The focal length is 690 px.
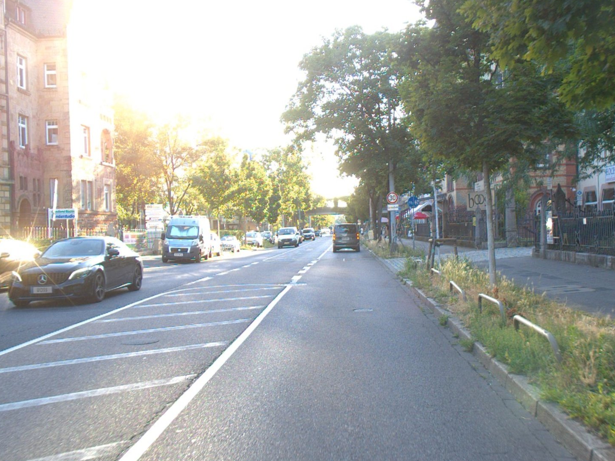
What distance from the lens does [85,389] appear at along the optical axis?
22.5ft

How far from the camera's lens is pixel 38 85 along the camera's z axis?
45.2 meters

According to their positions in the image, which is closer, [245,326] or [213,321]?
[245,326]

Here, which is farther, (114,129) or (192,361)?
(114,129)

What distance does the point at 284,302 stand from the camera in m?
14.4

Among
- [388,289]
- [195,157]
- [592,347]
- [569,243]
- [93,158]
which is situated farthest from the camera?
[195,157]

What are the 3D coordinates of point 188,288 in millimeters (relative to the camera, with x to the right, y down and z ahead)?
(-3136, 1462, 18541)

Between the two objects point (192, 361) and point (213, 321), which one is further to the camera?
point (213, 321)

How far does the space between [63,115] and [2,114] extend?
5.19 metres

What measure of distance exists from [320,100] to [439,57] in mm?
31266

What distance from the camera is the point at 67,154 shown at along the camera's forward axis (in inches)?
1780

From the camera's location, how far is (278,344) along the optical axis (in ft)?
29.9

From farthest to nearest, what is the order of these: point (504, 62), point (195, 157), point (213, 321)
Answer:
1. point (195, 157)
2. point (213, 321)
3. point (504, 62)

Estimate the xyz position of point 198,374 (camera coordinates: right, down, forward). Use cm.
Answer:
(-115, 146, 744)

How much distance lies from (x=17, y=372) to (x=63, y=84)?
4072cm

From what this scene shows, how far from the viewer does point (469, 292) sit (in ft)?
39.1

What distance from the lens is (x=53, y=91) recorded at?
45141mm

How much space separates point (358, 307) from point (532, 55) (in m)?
8.55

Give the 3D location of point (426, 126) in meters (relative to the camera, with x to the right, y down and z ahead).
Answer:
(2.00, -1.67, 11.49)

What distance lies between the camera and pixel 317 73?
1394 inches

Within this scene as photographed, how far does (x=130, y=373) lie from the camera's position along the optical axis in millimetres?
7611

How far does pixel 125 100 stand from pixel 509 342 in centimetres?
6100

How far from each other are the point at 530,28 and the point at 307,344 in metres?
5.22
